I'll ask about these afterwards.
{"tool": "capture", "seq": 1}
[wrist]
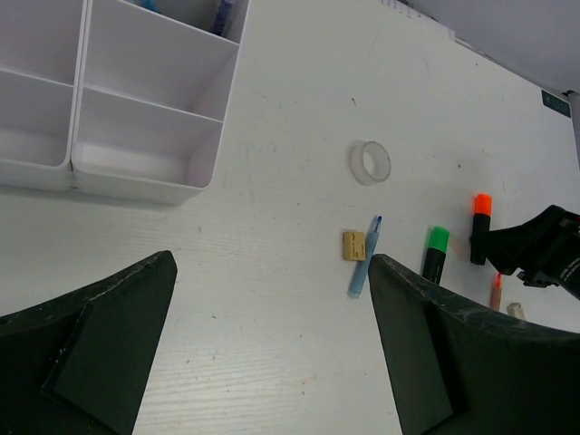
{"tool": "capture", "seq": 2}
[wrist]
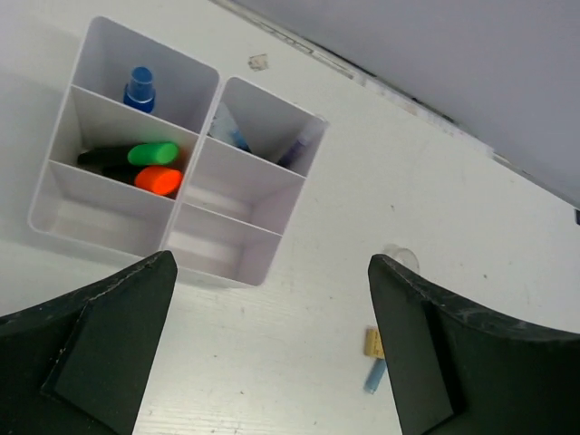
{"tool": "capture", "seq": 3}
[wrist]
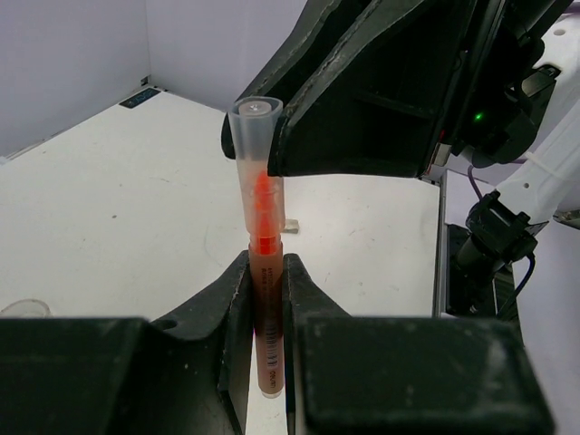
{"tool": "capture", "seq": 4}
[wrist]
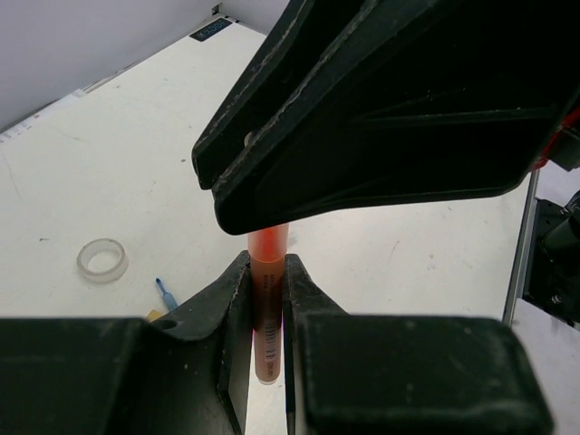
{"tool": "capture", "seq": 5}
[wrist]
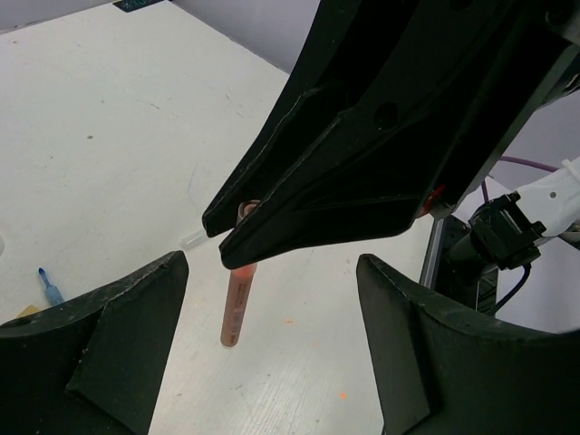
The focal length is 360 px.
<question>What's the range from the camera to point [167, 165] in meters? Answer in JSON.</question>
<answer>{"value_m": 0.474}</answer>
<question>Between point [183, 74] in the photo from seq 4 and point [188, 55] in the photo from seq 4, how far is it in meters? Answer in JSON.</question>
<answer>{"value_m": 0.062}</answer>
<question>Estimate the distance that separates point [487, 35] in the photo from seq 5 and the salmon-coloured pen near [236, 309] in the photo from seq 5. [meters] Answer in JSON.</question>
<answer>{"value_m": 0.152}</answer>
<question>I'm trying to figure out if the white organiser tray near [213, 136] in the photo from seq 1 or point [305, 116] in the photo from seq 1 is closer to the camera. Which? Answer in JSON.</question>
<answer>{"value": "white organiser tray near [213, 136] in the photo from seq 1"}</answer>
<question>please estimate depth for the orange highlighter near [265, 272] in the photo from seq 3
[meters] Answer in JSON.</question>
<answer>{"value_m": 0.115}</answer>
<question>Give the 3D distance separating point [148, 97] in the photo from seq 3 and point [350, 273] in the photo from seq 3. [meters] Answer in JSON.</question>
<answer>{"value_m": 0.600}</answer>
